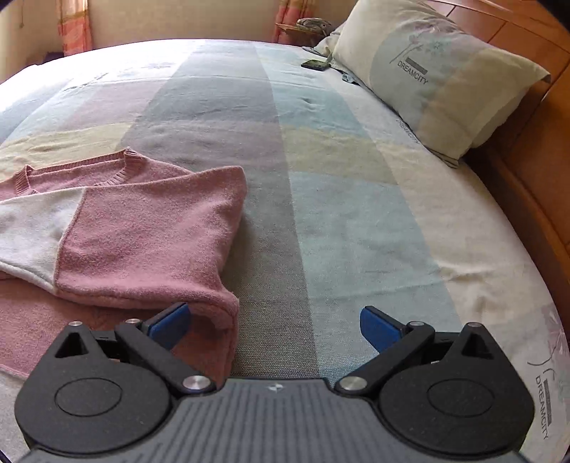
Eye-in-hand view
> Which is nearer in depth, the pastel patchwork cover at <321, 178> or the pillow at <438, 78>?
pastel patchwork cover
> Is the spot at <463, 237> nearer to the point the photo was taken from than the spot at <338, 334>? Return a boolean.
false
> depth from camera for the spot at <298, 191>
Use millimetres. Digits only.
304
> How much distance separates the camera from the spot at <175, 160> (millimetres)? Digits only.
299
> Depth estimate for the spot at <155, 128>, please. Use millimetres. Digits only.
344
